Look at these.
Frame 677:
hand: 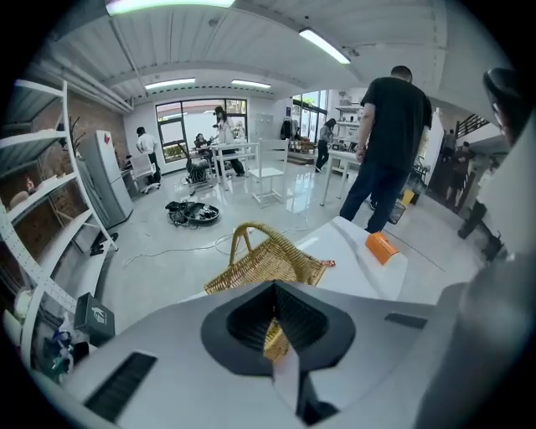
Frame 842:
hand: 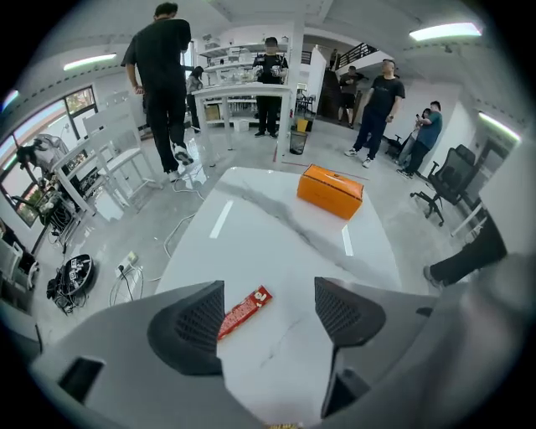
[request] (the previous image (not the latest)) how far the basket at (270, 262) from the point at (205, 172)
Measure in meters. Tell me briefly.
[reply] Around 2.97 m, point to point.
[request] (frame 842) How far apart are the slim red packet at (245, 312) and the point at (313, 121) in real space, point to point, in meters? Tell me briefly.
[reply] The distance is about 3.80 m.
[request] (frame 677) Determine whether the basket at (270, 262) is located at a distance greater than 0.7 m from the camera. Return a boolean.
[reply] false
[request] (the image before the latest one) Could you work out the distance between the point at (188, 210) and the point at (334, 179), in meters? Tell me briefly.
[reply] Roughly 3.14 m in a straight line.
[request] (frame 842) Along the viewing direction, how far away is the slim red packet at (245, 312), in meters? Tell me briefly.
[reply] 0.16 m.
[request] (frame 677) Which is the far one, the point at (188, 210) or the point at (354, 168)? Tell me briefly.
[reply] That's the point at (354, 168).
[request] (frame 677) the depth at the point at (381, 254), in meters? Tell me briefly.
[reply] Looks like 0.47 m.
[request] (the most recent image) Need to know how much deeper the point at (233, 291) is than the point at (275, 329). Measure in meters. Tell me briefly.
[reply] About 0.03 m further away.
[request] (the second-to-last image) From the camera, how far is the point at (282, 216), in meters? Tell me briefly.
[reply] It's about 1.55 m away.
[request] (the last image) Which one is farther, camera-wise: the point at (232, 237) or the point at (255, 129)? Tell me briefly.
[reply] The point at (255, 129) is farther.
